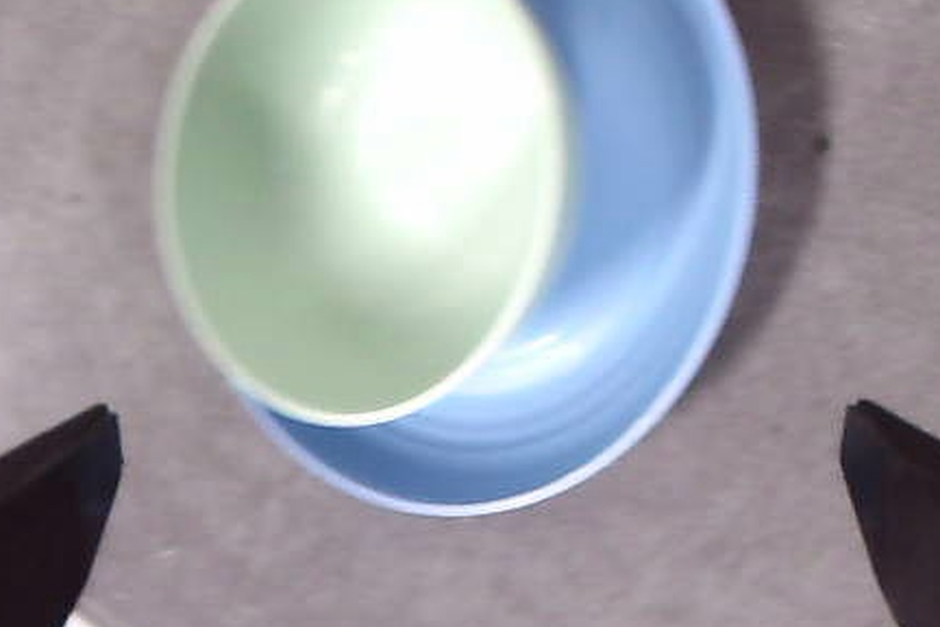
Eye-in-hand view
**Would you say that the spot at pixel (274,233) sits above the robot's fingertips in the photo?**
Yes.

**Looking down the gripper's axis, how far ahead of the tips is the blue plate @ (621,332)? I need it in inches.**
It's 5.8 in.

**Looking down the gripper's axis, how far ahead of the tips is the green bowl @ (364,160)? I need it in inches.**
It's 8.3 in.

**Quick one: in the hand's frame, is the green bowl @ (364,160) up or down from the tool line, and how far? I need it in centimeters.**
The gripper should go 3.6 cm down.

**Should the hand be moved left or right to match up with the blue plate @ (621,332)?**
From what I can see, right.

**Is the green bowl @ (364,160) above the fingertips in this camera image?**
Yes.

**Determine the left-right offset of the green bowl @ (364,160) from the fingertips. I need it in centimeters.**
I'd say 4.0 cm to the left.

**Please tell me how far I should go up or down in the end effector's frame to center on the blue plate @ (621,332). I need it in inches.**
Go 2.6 in down.

